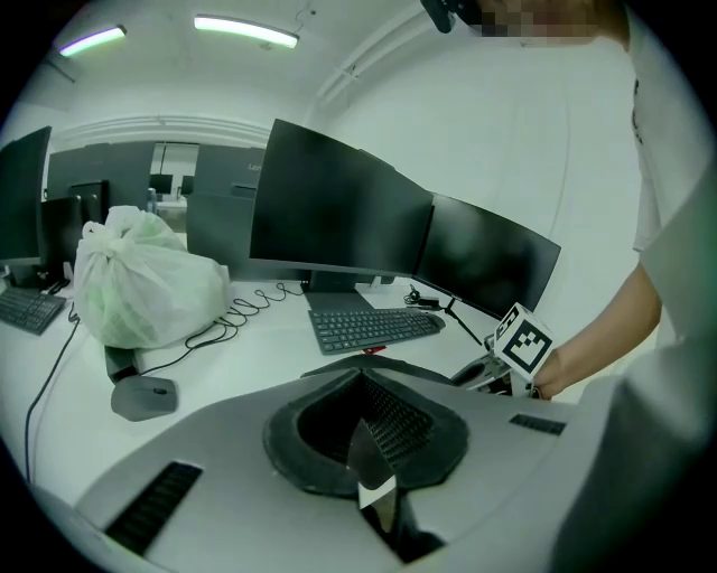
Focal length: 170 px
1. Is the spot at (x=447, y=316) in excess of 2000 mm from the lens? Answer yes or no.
no
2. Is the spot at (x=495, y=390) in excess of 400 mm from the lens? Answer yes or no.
no
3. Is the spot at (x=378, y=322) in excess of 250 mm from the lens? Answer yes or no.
yes
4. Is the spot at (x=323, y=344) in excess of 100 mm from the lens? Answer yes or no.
yes
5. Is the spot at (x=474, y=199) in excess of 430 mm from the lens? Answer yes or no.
yes
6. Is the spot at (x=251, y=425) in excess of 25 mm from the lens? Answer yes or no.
yes
